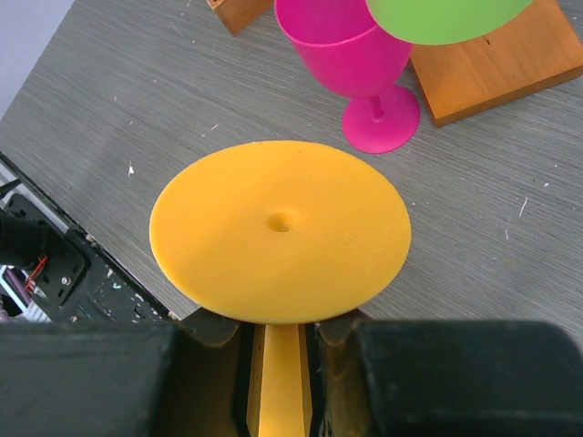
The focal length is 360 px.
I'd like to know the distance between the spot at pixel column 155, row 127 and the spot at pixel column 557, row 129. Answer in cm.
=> approximately 43.1 cm
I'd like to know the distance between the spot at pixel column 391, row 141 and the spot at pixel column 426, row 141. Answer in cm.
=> approximately 3.2 cm
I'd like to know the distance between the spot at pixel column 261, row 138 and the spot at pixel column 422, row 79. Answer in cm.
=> approximately 17.2 cm
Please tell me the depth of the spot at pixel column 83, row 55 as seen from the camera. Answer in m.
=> approximately 0.550 m
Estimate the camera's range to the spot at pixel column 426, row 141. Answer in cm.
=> approximately 33.1 cm
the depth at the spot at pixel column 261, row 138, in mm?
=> approximately 397 mm
